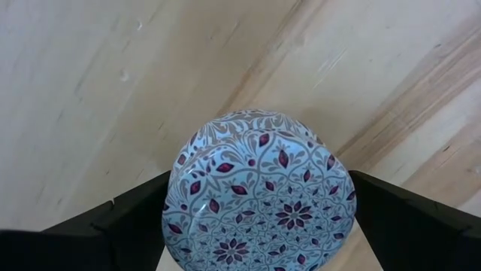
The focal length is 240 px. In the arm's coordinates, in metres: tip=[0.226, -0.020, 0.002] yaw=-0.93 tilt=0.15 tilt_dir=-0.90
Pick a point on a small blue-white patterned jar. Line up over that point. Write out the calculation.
Small blue-white patterned jar: at (258, 203)
Spot straight below the gripper: (265, 180)
Offset right in the picture ≈ -0.010 m
Offset up in the picture ≈ 0.014 m (as if seen from straight overhead; perspective puts the point's pixel below the landing spot)
Picture right, in the arm's axes = (cos(yaw), sin(yaw)) = (cos(-0.93), sin(-0.93)) = (0.598, -0.802)
Picture up, in the arm's axes = (-sin(yaw), cos(yaw)) = (0.802, 0.598)
Move = offset right × picture right + offset up × picture up = -0.010 × (0.598, -0.802) + 0.014 × (0.802, 0.598) = (0.005, 0.016) m
New position = tip + move = (0.226, -0.020) + (0.005, 0.016) = (0.231, -0.004) m
Length of the move = √(0.005² + 0.016²) = 0.017 m
Already lined up (within 0.02 m)? 0.017 < 0.02, so yes
